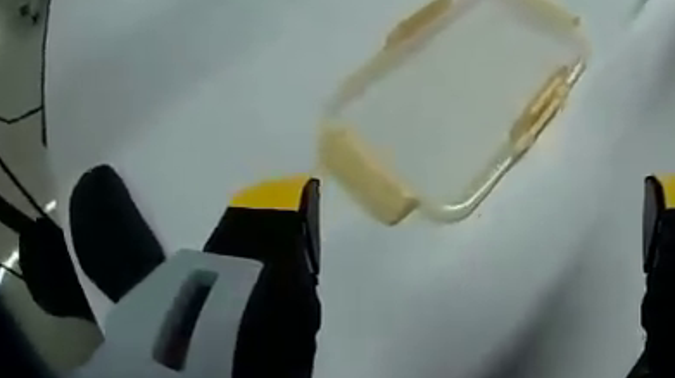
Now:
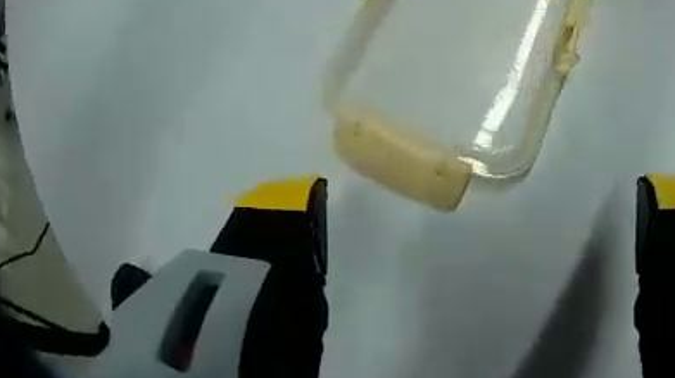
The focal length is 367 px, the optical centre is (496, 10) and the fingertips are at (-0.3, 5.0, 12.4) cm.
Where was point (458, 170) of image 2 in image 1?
[408, 196]
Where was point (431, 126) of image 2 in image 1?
[399, 158]
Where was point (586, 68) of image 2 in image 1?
[539, 153]
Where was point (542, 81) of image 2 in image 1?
[497, 152]
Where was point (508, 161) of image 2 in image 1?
[448, 203]
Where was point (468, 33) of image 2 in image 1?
[452, 100]
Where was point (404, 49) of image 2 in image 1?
[399, 96]
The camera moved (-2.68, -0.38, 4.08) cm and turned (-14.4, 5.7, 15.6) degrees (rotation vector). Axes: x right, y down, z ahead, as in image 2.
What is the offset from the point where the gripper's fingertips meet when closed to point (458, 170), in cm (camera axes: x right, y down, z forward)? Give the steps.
In image 1: (408, 196)
Lens distortion: too large to triangulate
Depth ≈ 14.4 cm
Right of the camera ≈ -1.6 cm
Down from the camera ≈ 6.7 cm
Offset = (right, down, depth) − fingertips = (-1.6, 6.7, 14.4) − (-0.3, 5.0, 12.4) = (-1.3, 1.7, 2.0) cm
Between the fingers? no
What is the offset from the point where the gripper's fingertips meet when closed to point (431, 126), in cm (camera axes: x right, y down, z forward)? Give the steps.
In image 1: (399, 158)
Lens distortion: too large to triangulate
Depth ≈ 16.0 cm
Right of the camera ≈ -2.9 cm
Down from the camera ≈ 5.3 cm
Offset = (right, down, depth) − fingertips = (-2.9, 5.3, 16.0) − (-0.3, 5.0, 12.4) = (-2.6, 0.3, 3.6) cm
Between the fingers? no
